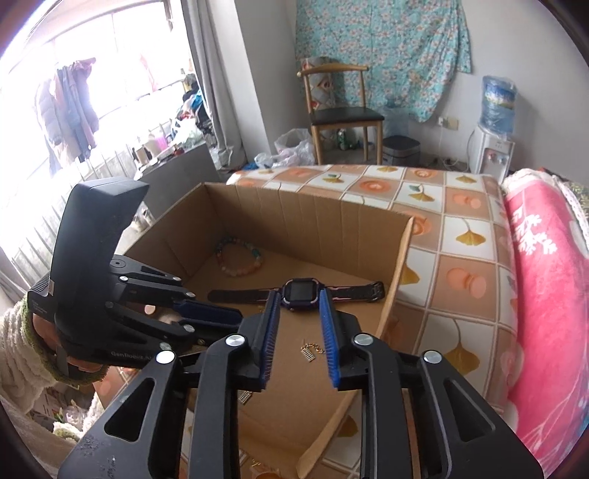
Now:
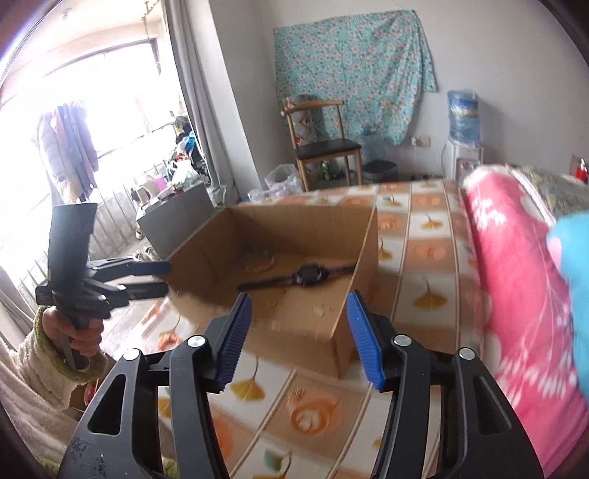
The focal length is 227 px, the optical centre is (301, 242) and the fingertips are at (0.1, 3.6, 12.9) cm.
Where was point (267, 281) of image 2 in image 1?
[245, 293]
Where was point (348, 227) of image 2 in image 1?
[365, 235]
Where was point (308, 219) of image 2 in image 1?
[307, 217]
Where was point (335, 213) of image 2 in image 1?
[349, 212]
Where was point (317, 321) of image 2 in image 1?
[304, 365]
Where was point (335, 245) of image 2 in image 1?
[343, 258]
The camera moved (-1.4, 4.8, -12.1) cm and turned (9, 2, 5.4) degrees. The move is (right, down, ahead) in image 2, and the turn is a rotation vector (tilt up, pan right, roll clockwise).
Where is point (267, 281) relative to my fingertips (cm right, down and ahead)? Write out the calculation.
Match in image 1: (245, 293)
Lens distortion: small
With the camera's turn undone = (245, 293) rotated by (-9, -2, -5.4) degrees = (240, 339)
Disparity in y = 339 - 281 = 58 px
Pixels from centre = 339 - 242 = 97 px
Depth = (focal length × move down - pixels from centre × move ahead) / disparity = (227 × 4.8 - 97 × (-12.1)) / 58 = (1089.6 - (-1173.7)) / 58 = 2263.3 / 58 = 39.0 cm
Right of the camera ≈ -6.0 cm
Down from the camera ≈ 6.8 cm
Offset = (right, down, depth) - fingertips = (-6.0, 6.8, 39.0) - (0.1, 3.6, 12.9) = (-6.1, 3.2, 26.1) cm
If I closed now, would that point be between the fingertips? no
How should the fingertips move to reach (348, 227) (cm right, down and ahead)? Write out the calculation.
Match in image 1: (365, 235)
Lens distortion: small
With the camera's turn undone = (365, 235) rotated by (-9, -2, -5.4) degrees = (358, 265)
Disparity in y = 265 - 227 = 38 px
Pixels from centre = 265 - 242 = 23 px
Depth = (focal length × move down - pixels from centre × move ahead) / disparity = (227 × 4.8 - 23 × (-12.1)) / 38 = (1089.6 - (-278.3)) / 38 = 1367.9 / 38 = 36.0 cm
Right of the camera = (x - centre x) × depth / focal length = (348 - 301) × 36.0 / 227 = 7.5 cm
Down from the camera = (y - centre y) × depth / focal length = (227 - 242) × 36.0 / 227 = -2.4 cm
Offset = (right, down, depth) - fingertips = (7.5, -2.4, 36.0) - (0.1, 3.6, 12.9) = (7.4, -6.0, 23.1) cm
If I closed now, would that point be between the fingertips? no
